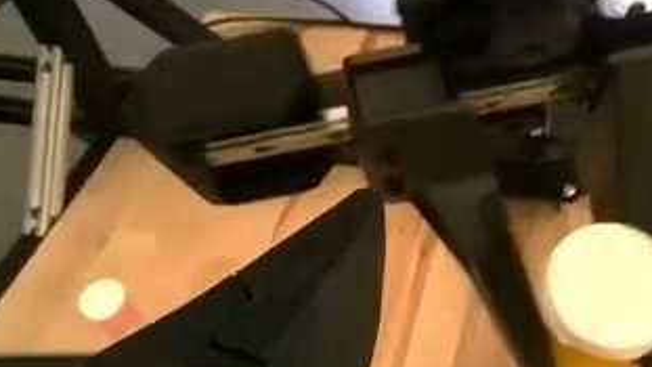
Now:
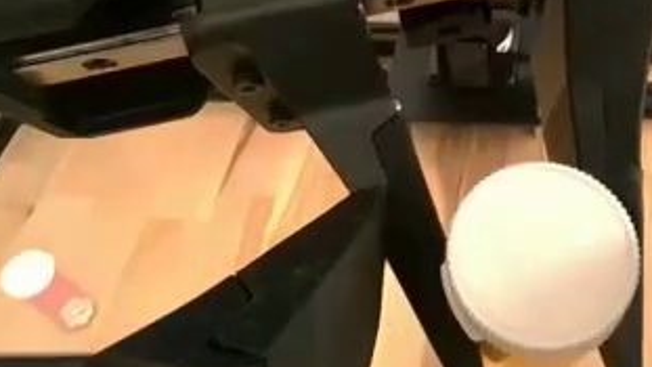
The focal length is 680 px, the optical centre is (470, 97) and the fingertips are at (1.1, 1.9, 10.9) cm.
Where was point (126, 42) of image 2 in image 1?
[285, 134]
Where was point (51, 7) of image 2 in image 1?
[256, 112]
